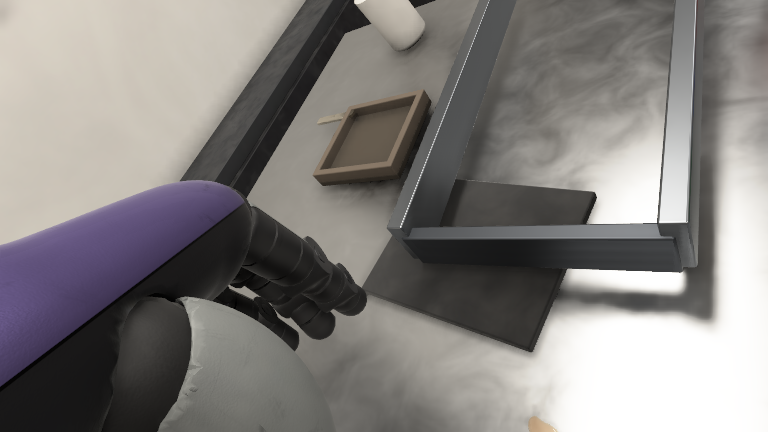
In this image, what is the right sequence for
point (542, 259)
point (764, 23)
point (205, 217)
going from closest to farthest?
point (205, 217)
point (542, 259)
point (764, 23)

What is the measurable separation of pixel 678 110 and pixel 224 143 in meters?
0.777

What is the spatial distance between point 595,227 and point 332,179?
39.2 centimetres

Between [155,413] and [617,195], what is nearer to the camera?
[155,413]

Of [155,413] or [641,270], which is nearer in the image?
[155,413]

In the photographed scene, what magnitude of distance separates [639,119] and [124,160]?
80.8 centimetres

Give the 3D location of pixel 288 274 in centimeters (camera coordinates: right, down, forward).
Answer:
(-5.2, 3.2, 25.7)

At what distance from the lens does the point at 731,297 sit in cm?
32.9

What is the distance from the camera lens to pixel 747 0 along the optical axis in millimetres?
480

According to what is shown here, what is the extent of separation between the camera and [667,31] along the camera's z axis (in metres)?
0.513

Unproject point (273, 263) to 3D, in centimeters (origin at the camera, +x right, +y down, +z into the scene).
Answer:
(-5.7, 2.4, 24.1)

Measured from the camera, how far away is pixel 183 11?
36.96 inches

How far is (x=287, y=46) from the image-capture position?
1.062m

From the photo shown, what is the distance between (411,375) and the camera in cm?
42.7

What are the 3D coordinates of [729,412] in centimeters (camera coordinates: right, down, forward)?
(21.4, 12.2, 29.3)

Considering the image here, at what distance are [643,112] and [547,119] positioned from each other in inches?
3.83

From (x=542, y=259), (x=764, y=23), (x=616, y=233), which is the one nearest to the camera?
(x=616, y=233)

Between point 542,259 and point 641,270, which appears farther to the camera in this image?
point 542,259

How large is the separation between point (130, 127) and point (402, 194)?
0.636m

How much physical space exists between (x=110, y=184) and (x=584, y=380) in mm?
804

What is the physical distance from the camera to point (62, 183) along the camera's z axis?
765 millimetres

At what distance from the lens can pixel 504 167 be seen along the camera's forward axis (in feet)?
1.709

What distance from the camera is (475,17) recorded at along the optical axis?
0.583 metres
